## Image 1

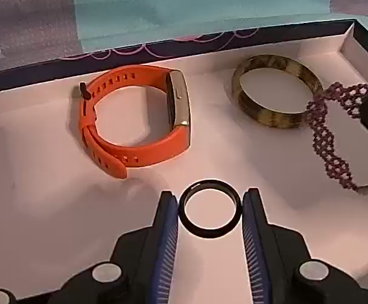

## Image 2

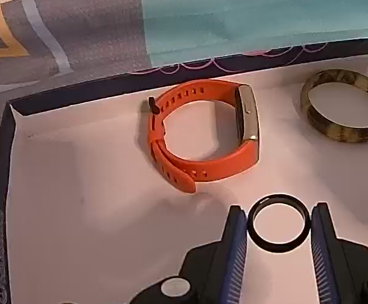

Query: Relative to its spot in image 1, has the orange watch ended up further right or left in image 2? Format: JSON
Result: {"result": "right"}
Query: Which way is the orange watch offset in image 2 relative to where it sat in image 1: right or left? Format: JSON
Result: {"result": "right"}
